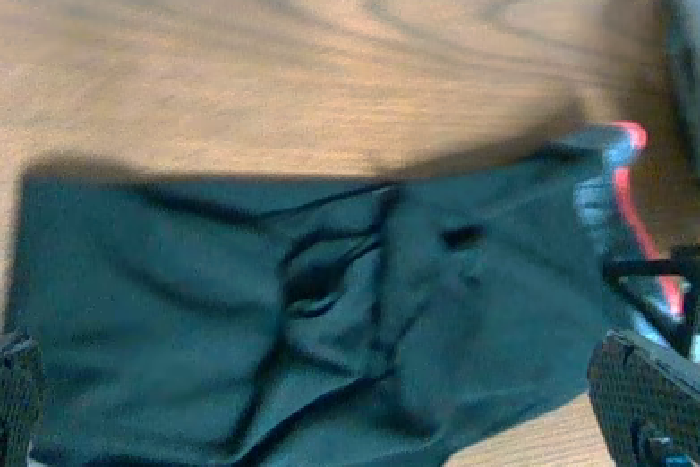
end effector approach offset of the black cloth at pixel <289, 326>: 20.7 centimeters
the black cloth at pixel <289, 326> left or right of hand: left
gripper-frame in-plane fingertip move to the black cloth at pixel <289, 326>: 1.9 centimeters to the left; 18.1 centimeters down
